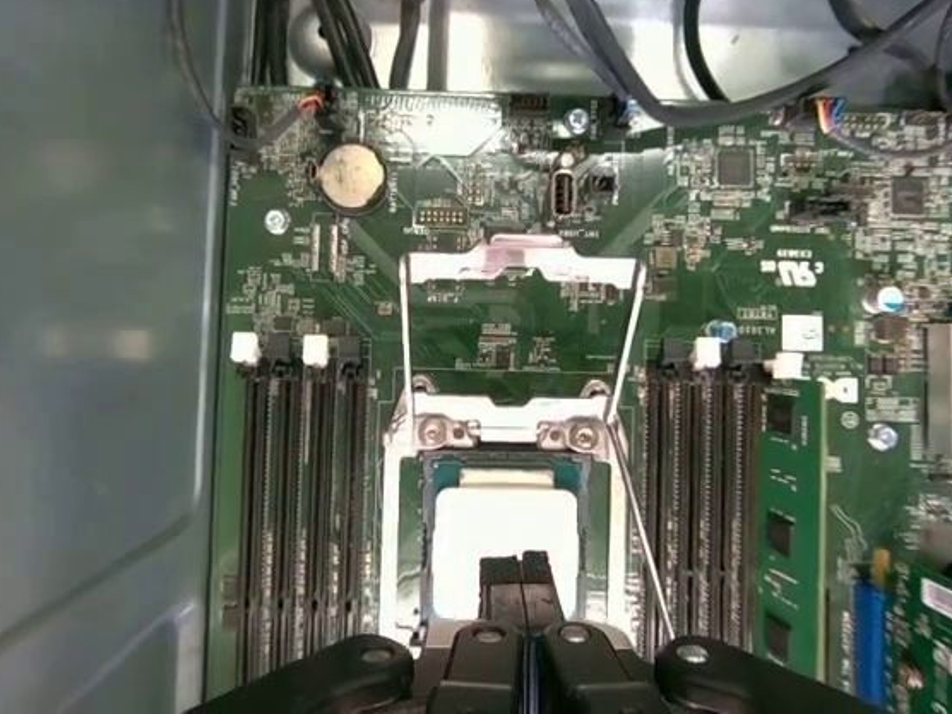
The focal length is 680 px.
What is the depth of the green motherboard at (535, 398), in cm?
21.4
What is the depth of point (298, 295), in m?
0.214
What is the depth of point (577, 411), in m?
0.209
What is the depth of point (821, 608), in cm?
18.0
